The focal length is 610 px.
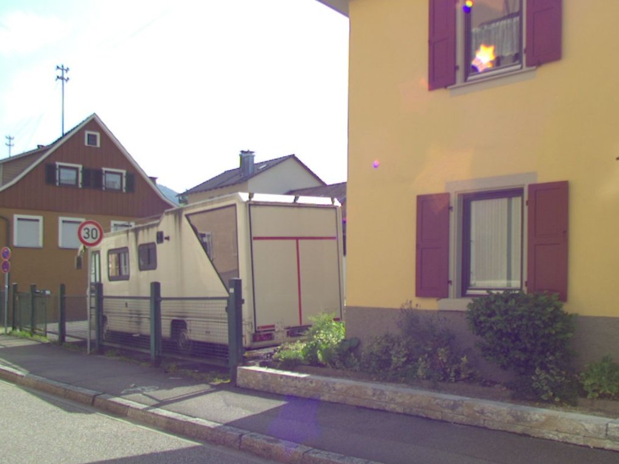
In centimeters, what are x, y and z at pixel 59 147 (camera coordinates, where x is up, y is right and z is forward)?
(374, -1148, 2798)

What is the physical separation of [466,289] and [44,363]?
28.7 ft

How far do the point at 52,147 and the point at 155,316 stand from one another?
1966 cm

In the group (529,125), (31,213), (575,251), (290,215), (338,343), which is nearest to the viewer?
(575,251)

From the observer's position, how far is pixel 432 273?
318 inches

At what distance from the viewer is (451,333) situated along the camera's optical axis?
24.9 feet

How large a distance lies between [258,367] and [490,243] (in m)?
3.74

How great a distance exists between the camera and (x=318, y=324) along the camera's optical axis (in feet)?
32.9

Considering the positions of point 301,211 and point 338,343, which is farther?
point 301,211

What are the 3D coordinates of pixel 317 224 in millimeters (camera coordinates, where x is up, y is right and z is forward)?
(131, 151, 12020)

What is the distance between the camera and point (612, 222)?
22.1 ft

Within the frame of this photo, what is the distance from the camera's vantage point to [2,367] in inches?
463

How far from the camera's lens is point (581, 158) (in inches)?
276

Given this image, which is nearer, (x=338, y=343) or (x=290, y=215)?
(x=338, y=343)

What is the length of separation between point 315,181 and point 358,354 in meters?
41.6

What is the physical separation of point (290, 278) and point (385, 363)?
3719 mm

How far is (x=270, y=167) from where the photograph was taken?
154 ft

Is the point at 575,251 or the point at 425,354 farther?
the point at 425,354

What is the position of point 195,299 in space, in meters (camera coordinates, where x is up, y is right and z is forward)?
(-1.12, -1.93, 10.17)

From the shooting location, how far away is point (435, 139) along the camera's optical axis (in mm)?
8273

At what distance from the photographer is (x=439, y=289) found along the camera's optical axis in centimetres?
802

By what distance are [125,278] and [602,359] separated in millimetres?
11589

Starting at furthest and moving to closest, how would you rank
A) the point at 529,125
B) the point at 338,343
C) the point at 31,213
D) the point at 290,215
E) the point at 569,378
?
the point at 31,213 → the point at 290,215 → the point at 338,343 → the point at 529,125 → the point at 569,378
